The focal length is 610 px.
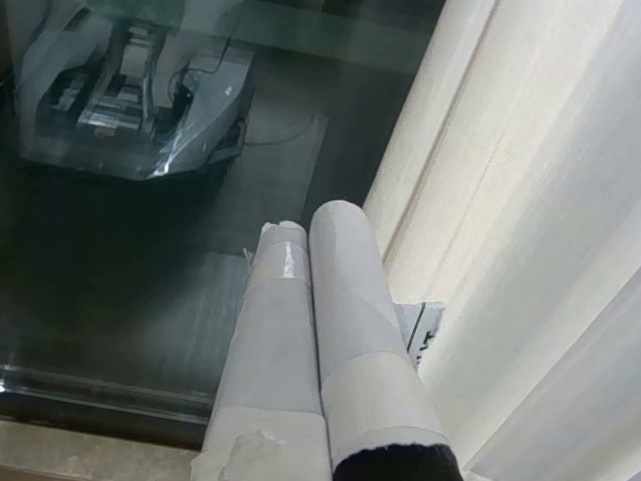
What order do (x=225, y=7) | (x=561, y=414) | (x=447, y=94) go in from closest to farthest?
(x=447, y=94), (x=225, y=7), (x=561, y=414)

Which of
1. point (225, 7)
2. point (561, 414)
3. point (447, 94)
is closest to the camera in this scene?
point (447, 94)

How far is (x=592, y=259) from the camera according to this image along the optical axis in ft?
1.877

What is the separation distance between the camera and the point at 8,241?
757mm

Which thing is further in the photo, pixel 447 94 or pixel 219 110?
pixel 219 110

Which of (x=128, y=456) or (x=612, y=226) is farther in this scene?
(x=128, y=456)

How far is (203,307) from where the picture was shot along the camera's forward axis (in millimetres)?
827

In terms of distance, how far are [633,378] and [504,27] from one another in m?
0.559

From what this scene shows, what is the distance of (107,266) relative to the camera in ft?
2.562

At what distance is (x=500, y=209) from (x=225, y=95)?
0.294 meters

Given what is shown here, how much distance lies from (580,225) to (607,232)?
24mm

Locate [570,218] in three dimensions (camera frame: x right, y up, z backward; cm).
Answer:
(21.3, 1.7, -54.8)

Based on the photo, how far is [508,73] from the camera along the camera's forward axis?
40.2 cm

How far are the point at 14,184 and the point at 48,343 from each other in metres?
0.301

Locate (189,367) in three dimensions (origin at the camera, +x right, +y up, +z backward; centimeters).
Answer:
(-20.3, -19.7, -91.7)

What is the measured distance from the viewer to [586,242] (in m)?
0.563

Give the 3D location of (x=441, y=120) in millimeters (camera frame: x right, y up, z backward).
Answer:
(80, 80, -427)

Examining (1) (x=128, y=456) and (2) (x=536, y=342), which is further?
(1) (x=128, y=456)

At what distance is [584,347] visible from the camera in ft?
2.512

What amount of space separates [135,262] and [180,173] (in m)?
0.160

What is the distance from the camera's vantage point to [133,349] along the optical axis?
893 mm

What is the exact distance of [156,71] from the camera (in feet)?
1.986

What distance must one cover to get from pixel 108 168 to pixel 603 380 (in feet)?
2.170
